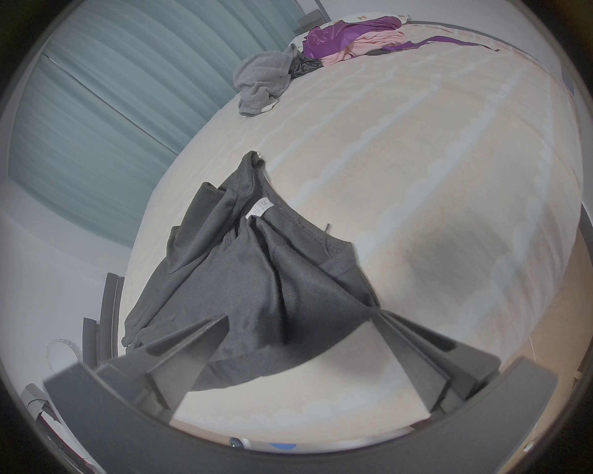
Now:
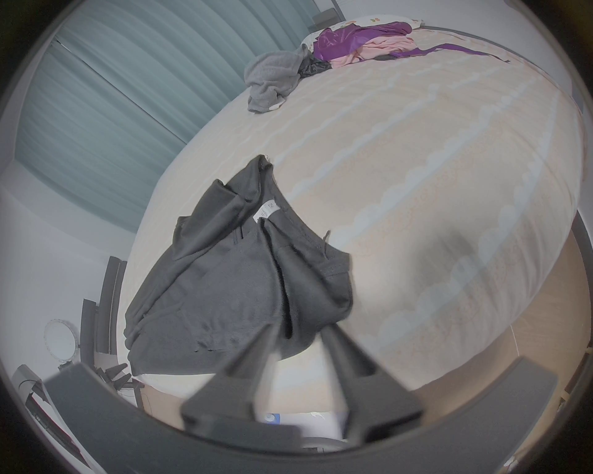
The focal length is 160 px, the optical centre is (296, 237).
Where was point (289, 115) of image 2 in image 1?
[284, 114]
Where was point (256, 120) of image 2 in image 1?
[248, 122]
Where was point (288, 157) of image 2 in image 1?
[288, 157]
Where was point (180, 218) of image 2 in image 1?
[173, 228]
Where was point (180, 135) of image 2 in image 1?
[171, 147]
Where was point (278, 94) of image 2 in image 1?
[270, 95]
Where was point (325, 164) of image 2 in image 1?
[332, 161]
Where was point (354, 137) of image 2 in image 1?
[362, 131]
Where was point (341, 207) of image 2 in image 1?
[359, 208]
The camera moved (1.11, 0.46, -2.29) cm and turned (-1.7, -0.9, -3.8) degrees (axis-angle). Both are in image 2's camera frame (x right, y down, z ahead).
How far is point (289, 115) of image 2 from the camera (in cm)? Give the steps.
Same point in image 1: (284, 114)
Lens distortion: too large to triangulate
Depth ≈ 26.3 cm
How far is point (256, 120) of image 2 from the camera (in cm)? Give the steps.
Same point in image 1: (248, 122)
Lens distortion: too large to triangulate
Depth ≈ 34.2 cm
